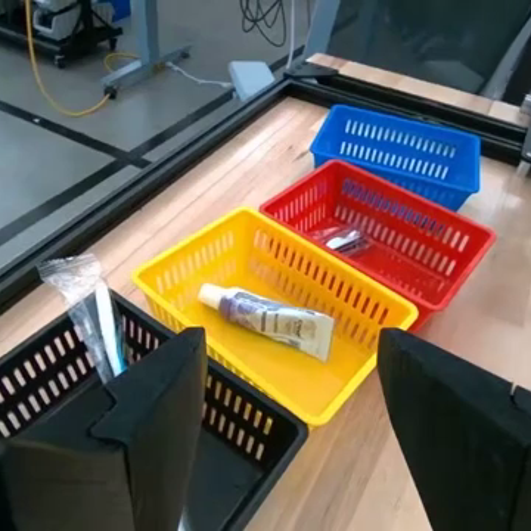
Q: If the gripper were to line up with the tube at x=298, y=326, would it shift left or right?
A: Right.
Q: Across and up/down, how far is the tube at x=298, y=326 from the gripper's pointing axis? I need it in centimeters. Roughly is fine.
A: Right: 2 centimeters, then down: 9 centimeters.
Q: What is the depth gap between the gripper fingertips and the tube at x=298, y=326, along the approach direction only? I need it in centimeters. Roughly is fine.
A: About 19 centimeters.
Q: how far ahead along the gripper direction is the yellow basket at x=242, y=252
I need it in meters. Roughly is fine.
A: About 0.26 meters.
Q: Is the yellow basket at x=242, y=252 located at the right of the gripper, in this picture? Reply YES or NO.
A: NO.
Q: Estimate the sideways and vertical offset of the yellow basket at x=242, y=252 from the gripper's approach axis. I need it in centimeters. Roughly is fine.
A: Left: 2 centimeters, then down: 6 centimeters.
